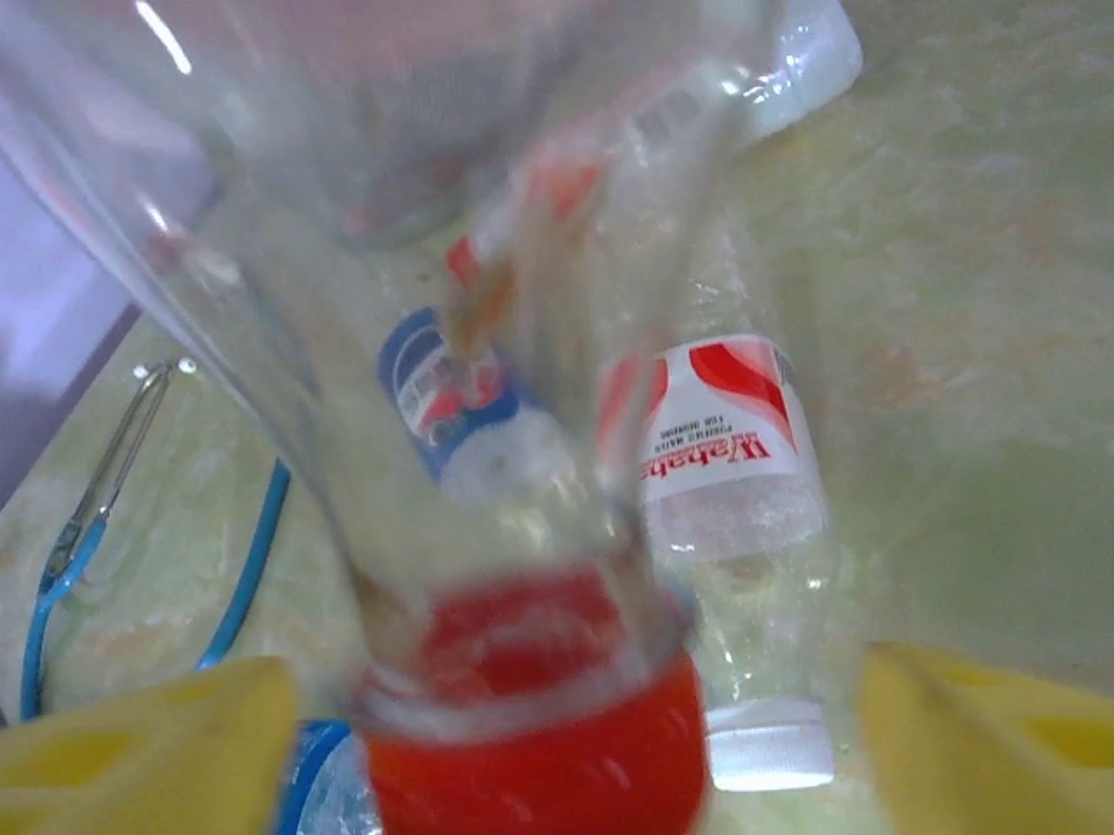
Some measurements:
* **the label at <724, 421> grip opening:** 4.5 cm
* **closest to lens, the label at <724, 421> or the white cap:** the white cap
